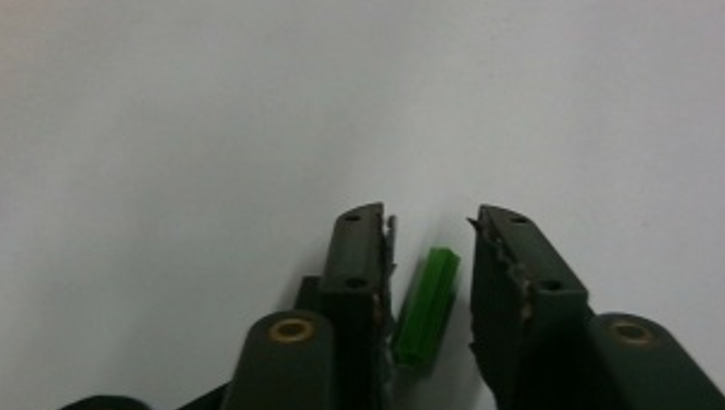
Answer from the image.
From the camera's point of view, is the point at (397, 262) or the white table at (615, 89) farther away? Depth comparison of the white table at (615, 89) and the point at (397, 262): the farther is the white table at (615, 89).
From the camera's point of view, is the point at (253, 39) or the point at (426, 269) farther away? Depth comparison of the point at (426, 269) and the point at (253, 39): the farther is the point at (253, 39).
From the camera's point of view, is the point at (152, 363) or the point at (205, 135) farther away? Depth comparison of the point at (205, 135) and the point at (152, 363): the farther is the point at (205, 135).
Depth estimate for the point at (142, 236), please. Measured from the camera, the point at (142, 236) is 4.4in away.
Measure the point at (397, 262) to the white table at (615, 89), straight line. Between the point at (397, 262) and the white table at (615, 89), the distance is 3.1in.
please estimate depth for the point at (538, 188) Relative to the camera, the point at (538, 188) sits at a depth of 4.8in.
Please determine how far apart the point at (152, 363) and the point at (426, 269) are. The estimated distance from the point at (426, 269) to the point at (152, 363) is 2.2in.
